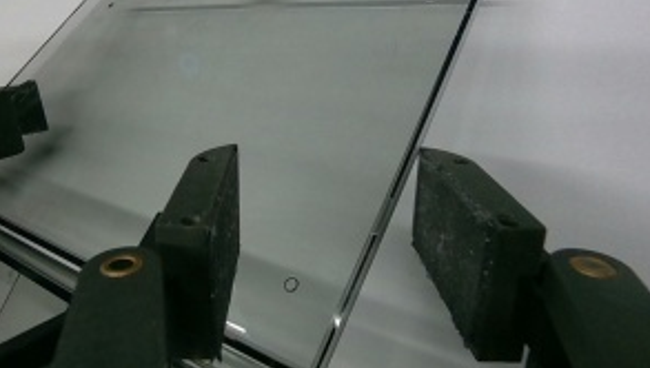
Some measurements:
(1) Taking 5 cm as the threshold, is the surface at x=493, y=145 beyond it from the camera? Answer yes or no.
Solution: yes
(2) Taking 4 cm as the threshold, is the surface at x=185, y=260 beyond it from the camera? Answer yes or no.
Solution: yes
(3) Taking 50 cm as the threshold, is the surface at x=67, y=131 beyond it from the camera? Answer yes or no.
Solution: no
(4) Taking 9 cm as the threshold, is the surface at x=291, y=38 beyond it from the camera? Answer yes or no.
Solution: yes
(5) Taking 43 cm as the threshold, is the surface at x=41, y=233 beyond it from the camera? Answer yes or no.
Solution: no
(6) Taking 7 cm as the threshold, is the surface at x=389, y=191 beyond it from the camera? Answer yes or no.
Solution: yes
